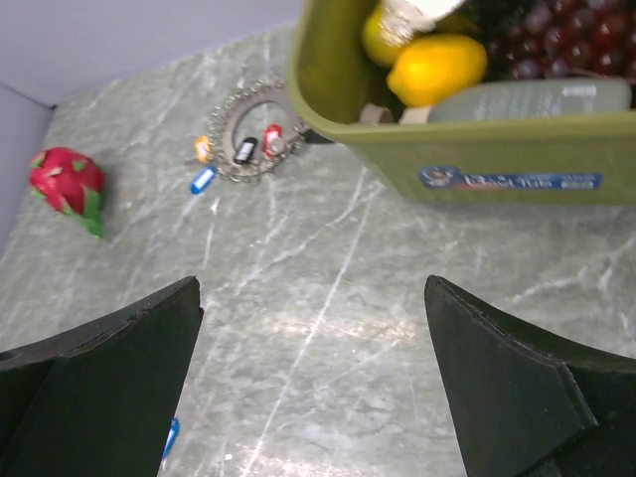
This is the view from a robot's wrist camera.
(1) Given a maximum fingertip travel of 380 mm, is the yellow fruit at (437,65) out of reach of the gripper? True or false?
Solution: False.
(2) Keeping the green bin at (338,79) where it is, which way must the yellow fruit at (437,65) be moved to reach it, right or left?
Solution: left
